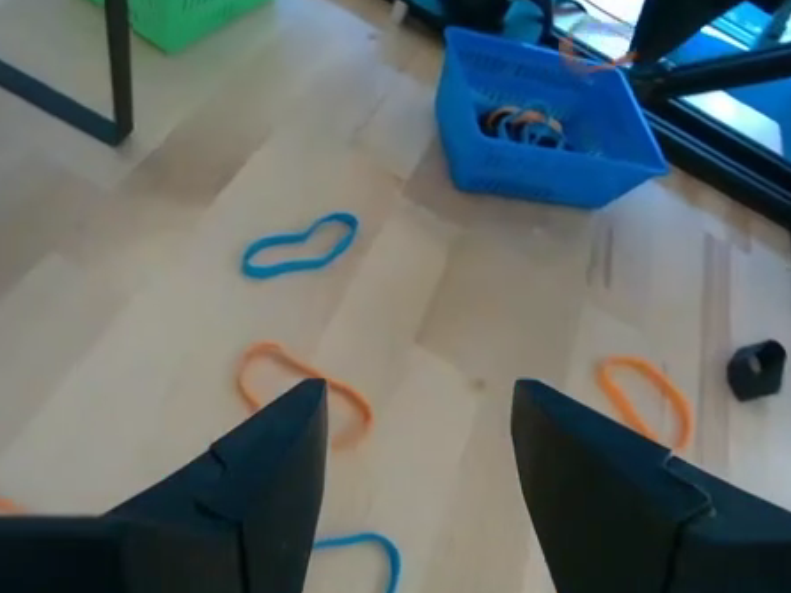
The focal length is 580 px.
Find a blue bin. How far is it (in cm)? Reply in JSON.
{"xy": [499, 71], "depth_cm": 43.5}
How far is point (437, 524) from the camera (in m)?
0.277
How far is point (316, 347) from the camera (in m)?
0.307
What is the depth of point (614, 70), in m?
0.444
